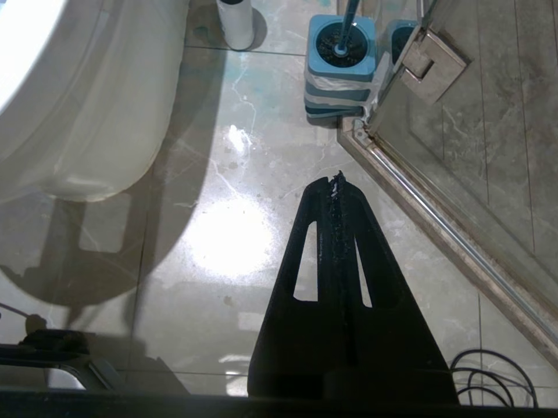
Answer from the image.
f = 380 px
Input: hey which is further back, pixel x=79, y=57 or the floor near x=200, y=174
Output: floor near x=200, y=174
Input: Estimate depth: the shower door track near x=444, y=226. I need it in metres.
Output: 0.616
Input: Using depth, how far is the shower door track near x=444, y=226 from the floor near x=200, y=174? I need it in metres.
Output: 0.435
